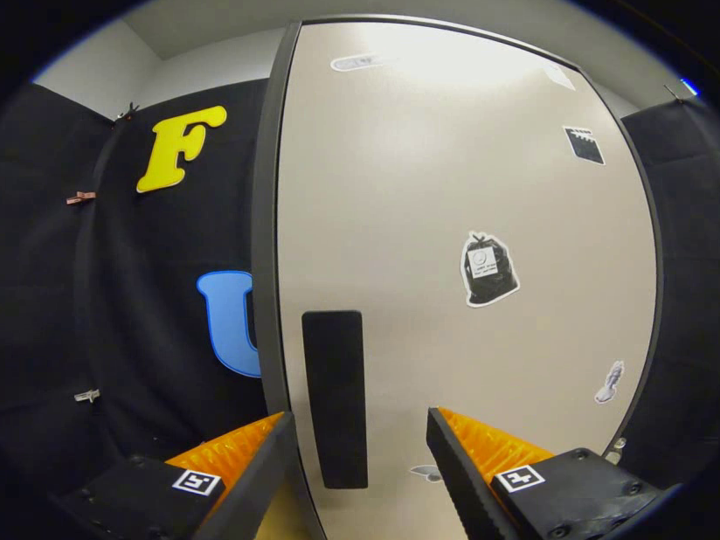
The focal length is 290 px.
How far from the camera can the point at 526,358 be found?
0.531 feet

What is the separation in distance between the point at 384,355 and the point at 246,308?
0.49 m

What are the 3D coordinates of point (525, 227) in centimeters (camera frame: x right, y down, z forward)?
(10.9, -3.4, 16.5)

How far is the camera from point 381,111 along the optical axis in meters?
0.17

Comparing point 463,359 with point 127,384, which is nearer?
point 463,359

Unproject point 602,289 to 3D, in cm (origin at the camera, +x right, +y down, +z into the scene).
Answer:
(18.9, 1.2, 16.4)

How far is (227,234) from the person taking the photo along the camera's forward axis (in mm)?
606

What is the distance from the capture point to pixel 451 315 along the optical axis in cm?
16.3

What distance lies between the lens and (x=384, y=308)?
16.3 centimetres

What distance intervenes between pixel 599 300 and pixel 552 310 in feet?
0.18

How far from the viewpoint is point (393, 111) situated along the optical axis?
0.559 ft

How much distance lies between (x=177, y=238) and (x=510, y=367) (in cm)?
71.9

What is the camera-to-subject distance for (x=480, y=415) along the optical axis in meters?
0.16

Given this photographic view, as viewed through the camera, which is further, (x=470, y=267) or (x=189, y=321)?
(x=189, y=321)

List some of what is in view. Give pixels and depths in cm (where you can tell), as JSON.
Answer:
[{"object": "tall beige shoe cabinet door", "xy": [460, 229], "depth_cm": 16.5}, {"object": "black upright handle", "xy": [335, 398]}]

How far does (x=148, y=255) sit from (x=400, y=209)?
70.5 centimetres

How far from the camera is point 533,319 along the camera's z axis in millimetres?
163
